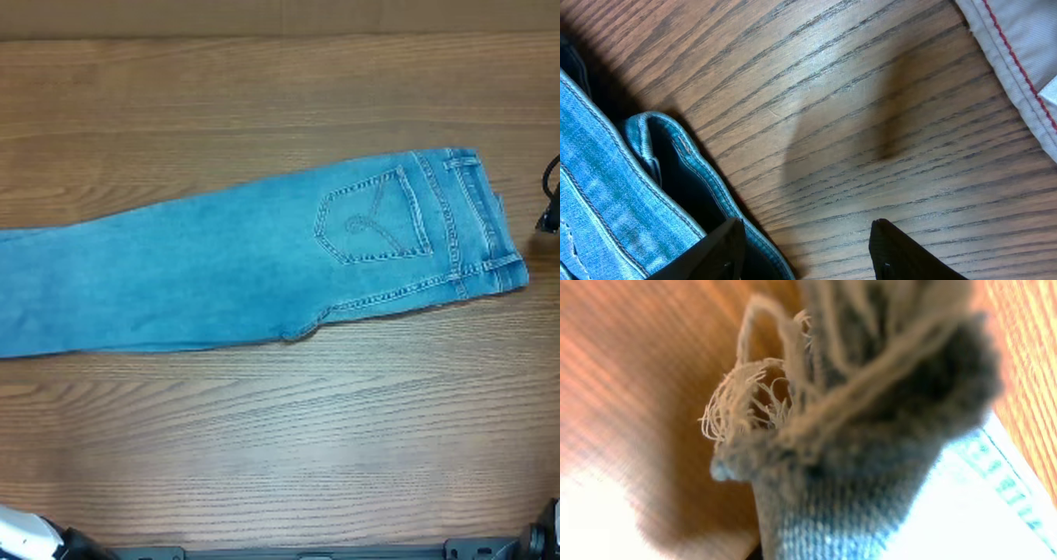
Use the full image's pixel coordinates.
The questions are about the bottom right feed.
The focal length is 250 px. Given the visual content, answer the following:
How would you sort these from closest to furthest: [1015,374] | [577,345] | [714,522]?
1. [577,345]
2. [714,522]
3. [1015,374]

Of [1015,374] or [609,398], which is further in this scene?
[1015,374]

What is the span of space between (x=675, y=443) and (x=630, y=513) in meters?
0.026

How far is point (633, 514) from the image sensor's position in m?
0.080

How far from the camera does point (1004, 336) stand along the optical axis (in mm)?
126

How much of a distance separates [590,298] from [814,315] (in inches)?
2.38

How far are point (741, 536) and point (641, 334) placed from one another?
0.248 ft

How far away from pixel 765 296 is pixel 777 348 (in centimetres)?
1.8

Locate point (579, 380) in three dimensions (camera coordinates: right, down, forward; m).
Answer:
(-0.063, -0.011, 0.068)

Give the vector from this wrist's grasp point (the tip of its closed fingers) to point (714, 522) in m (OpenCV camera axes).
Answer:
(-0.033, 0.003, -0.005)

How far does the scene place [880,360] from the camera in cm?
8.4

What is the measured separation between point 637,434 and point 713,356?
0.033 meters

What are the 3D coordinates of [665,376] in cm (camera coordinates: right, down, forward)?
(-4.3, -1.3, 7.5)

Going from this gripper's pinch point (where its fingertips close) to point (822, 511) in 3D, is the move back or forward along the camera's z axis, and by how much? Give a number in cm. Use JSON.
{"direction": "back", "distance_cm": 3.1}

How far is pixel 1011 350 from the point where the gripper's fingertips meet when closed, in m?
0.132

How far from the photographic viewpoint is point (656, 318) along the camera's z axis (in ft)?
0.235

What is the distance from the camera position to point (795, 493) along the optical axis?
0.064 metres

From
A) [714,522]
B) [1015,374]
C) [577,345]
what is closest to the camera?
[577,345]

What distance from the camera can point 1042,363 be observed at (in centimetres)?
14.1

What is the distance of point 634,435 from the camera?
0.076 meters

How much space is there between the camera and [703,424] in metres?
0.082

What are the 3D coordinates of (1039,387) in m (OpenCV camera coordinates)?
(0.133, -0.019, 0.144)

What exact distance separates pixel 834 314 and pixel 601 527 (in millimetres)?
98

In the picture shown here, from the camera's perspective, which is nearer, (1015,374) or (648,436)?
(648,436)

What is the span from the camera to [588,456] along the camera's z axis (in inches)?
2.85

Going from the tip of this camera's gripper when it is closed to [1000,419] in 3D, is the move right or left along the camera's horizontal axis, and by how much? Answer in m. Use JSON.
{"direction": "right", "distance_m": 0.105}
